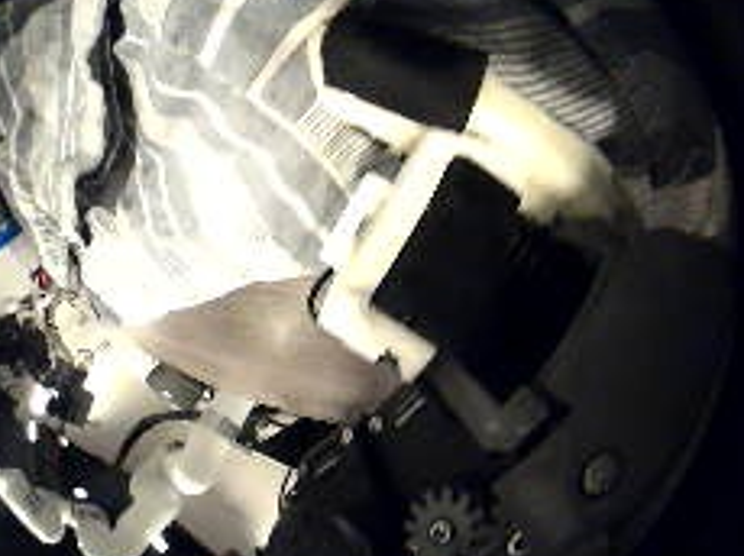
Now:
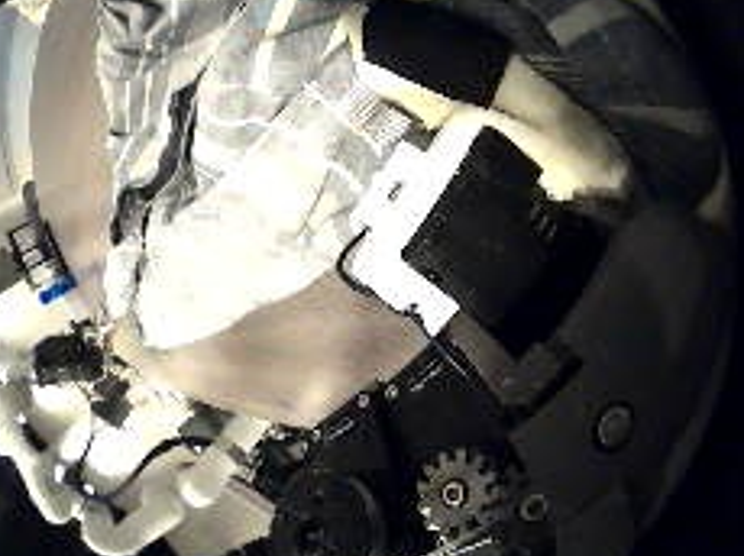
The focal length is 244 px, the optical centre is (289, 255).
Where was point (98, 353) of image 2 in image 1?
[39, 338]
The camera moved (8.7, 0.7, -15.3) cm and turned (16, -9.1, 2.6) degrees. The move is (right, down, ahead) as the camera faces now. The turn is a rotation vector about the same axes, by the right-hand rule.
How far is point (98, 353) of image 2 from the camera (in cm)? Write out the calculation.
Same point in image 1: (39, 338)
Lens distortion: too large to triangulate
Estimated depth ≈ 39.8 cm
